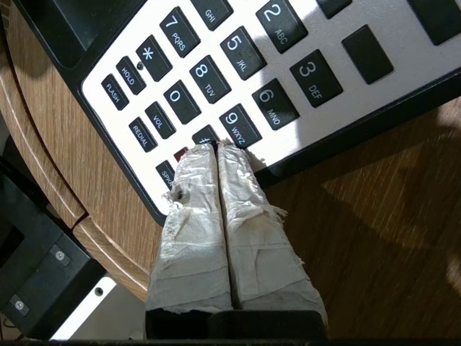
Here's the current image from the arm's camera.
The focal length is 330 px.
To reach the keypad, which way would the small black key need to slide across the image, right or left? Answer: Left.
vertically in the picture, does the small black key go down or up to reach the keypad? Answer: Down.
